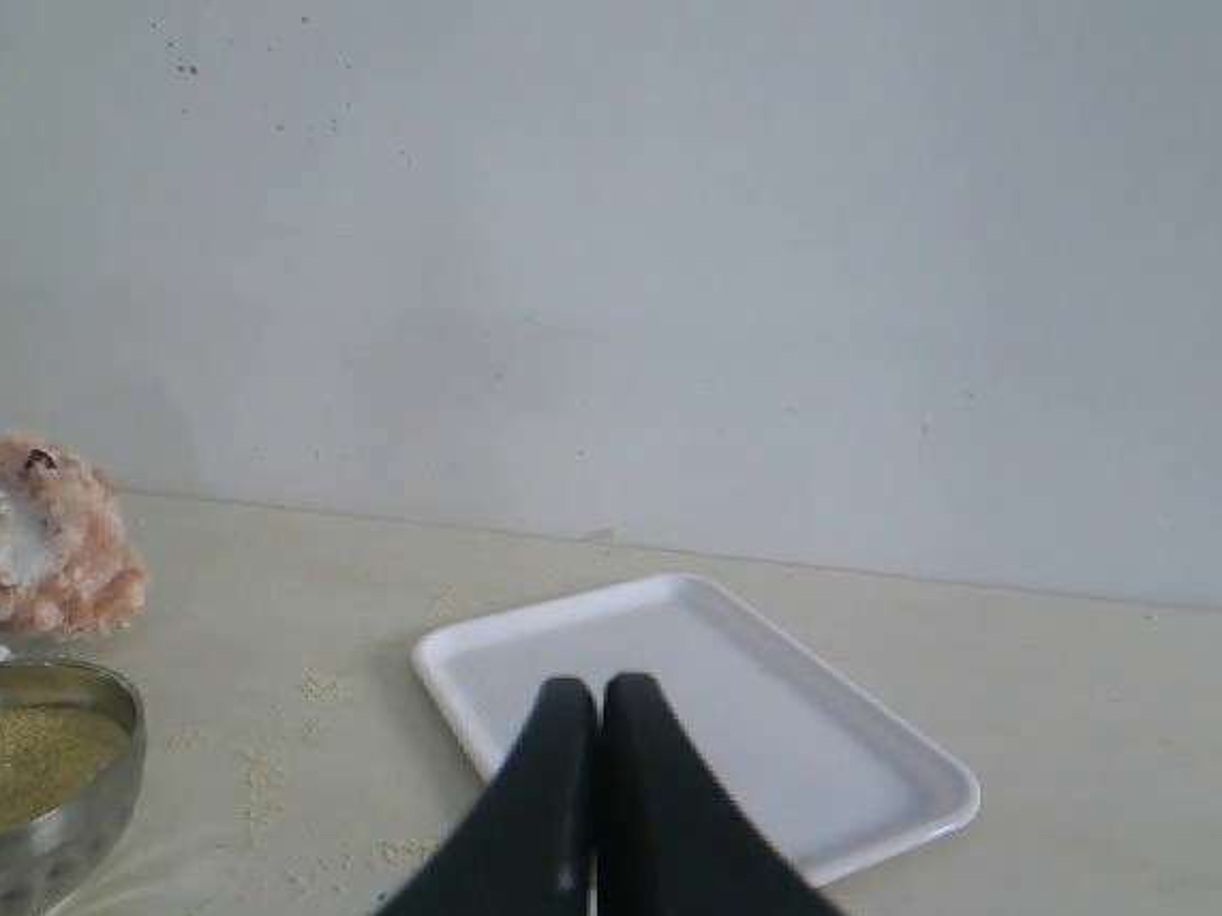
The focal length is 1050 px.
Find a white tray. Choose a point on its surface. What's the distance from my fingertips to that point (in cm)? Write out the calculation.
Where the fingertips would meet: pixel (600, 749), depth ≈ 12.0 cm
White tray: pixel (835, 780), depth ≈ 48.6 cm
Ahead = object depth - fingertip depth = 48.6 - 12.0 = 36.6 cm
Right of the fingertips ≈ 10.6 cm
Down from the fingertips ≈ 11.1 cm
Distance = √(ahead² + right² + down²) = √(36.6² + 10.6² + 11.1²) = 39.7 cm
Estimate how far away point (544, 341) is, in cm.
68.4
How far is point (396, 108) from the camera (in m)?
0.647
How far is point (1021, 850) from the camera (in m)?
0.443
